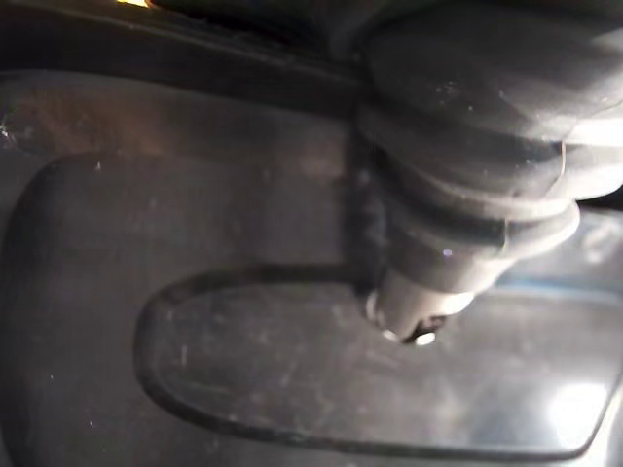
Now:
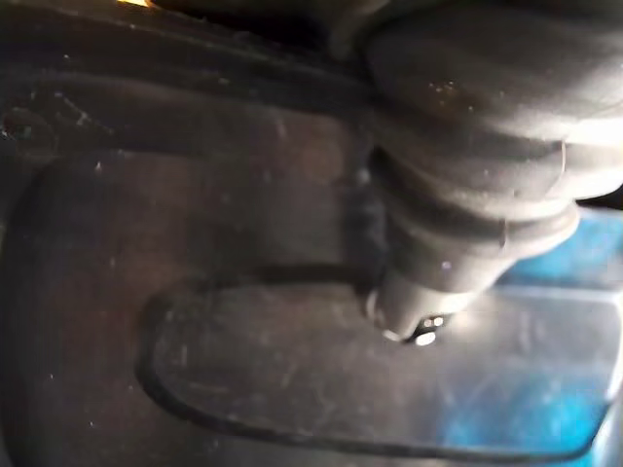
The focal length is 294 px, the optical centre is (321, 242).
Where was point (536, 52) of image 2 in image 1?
on the gripper
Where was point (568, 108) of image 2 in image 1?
moved
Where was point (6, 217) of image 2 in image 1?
on the gripper
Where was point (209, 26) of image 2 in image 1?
on the gripper
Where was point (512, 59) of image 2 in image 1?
on the gripper
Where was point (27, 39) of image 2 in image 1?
on the gripper
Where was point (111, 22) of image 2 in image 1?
on the gripper
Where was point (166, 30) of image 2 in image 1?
on the gripper
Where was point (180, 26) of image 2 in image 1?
on the gripper
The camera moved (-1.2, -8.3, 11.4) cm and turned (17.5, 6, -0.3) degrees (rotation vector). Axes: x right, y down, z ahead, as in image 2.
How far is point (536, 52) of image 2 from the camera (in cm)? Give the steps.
Match in image 1: it moves with the camera, so can't triangulate
Estimated depth ≈ 9.9 cm
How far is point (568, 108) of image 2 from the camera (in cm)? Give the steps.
Match in image 1: it moved, so can't triangulate
Estimated depth ≈ 11.4 cm
